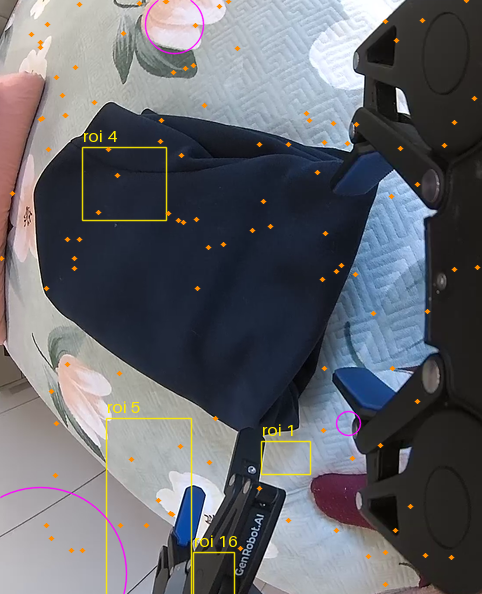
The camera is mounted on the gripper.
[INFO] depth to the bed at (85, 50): 346 millimetres
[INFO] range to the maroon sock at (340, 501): 234 millimetres
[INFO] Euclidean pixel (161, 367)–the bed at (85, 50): 483 millimetres
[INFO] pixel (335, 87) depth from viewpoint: 204 millimetres
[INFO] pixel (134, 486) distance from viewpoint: 411 millimetres
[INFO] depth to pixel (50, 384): 479 millimetres
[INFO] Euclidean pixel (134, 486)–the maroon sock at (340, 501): 323 millimetres
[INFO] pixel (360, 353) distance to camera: 227 millimetres
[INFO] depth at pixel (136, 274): 223 millimetres
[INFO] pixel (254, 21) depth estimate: 222 millimetres
